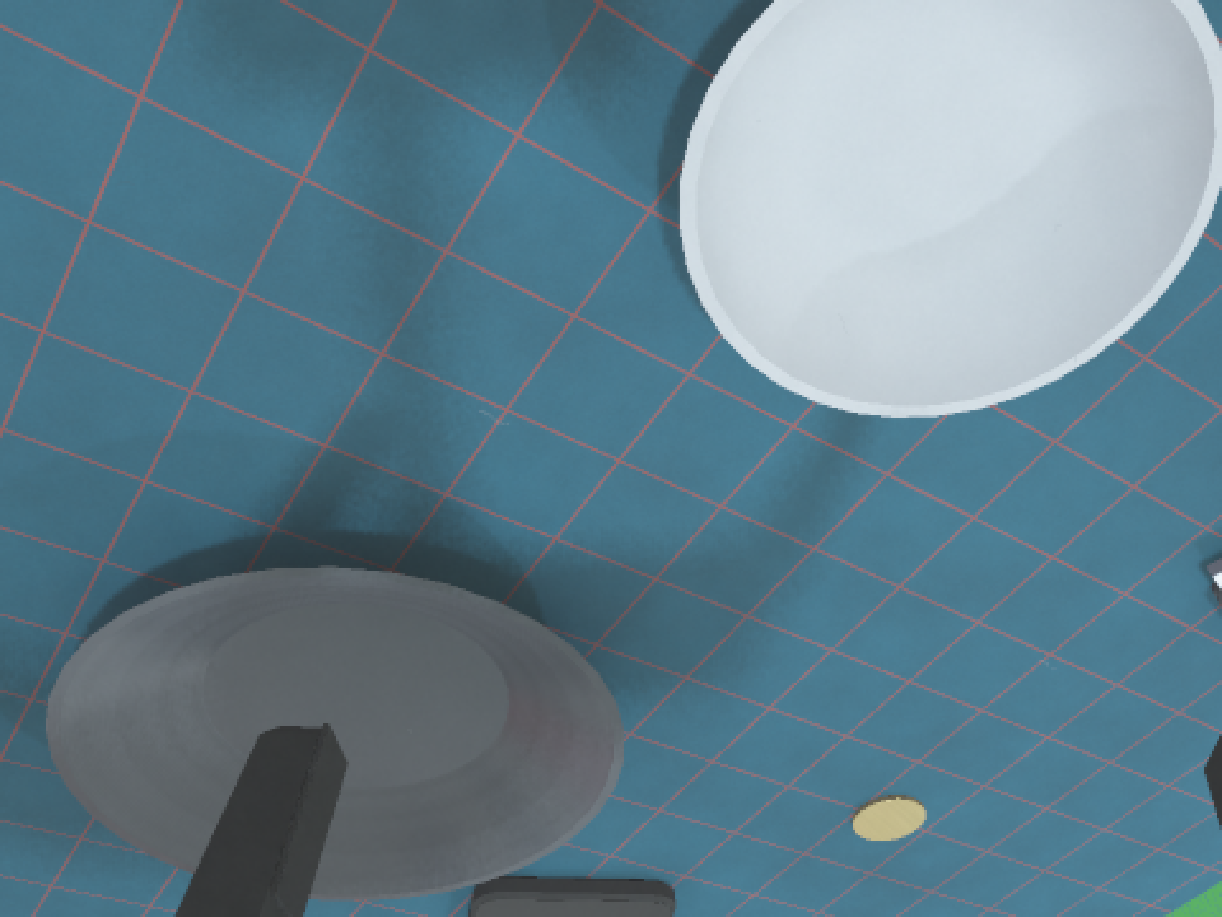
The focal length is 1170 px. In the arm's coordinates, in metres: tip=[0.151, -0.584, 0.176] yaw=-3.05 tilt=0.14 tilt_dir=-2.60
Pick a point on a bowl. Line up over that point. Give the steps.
Bowl: pixel (950, 189)
Where the gripper would land: (696, 253)
Error right in the picture ≈ 0.055 m
Error up in the picture ≈ -0.002 m
Picture right, in the arm's axes = (cos(yaw), sin(yaw)) = (cos(-3.05), sin(-3.05)) = (-0.996, -0.091)
Picture up, in the arm's axes = (-sin(yaw), cos(yaw)) = (0.091, -0.996)
Move = error right * picture right + error up * picture up = 0.055 * (-0.996, -0.091) + (-0.002) * (0.091, -0.996) = (-0.055, -0.003) m
New position = tip + move = (0.151, -0.584) + (-0.055, -0.003) = (0.096, -0.587) m
Length of the move = sqrt((-0.055)^2 + (-0.003)^2) = 0.055 m
Lined up before the move (within 0.02 m)? 0.055 >= 0.02, so no
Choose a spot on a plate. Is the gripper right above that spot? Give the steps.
Plate: pixel (400, 691)
Where the gripper would land: (696, 253)
Error right in the picture ≈ -0.087 m
Error up in the picture ≈ -0.147 m
Picture right, in the arm's axes = (cos(yaw), sin(yaw)) = (cos(-3.05), sin(-3.05)) = (-0.996, -0.091)
Picture up, in the arm's axes = (-sin(yaw), cos(yaw)) = (0.091, -0.996)
Move = error right * picture right + error up * picture up = -0.087 * (-0.996, -0.091) + (-0.147) * (0.091, -0.996) = (0.073, 0.154) m
New position = tip + move = (0.151, -0.584) + (0.073, 0.154) = (0.224, -0.430) m
Length of the move = sqrt(0.073^2 + 0.154^2) = 0.170 m
Lined up (within 0.02 m)? 0.170 >= 0.02, so no
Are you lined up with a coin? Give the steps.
Coin: pixel (889, 818)
Where the gripper would land: (696, 253)
Error right in the picture ≈ 0.058 m
Error up in the picture ≈ -0.241 m
Picture right, in the arm's axes = (cos(yaw), sin(yaw)) = (cos(-3.05), sin(-3.05)) = (-0.996, -0.091)
Picture up, in the arm's axes = (-sin(yaw), cos(yaw)) = (0.091, -0.996)
Move = error right * picture right + error up * picture up = 0.058 * (-0.996, -0.091) + (-0.241) * (0.091, -0.996) = (-0.080, 0.235) m
New position = tip + move = (0.151, -0.584) + (-0.080, 0.235) = (0.071, -0.349) m
Length of the move = sqrt((-0.080)^2 + 0.235^2) = 0.248 m
Lined up (within 0.02 m)? 0.248 >= 0.02, so no
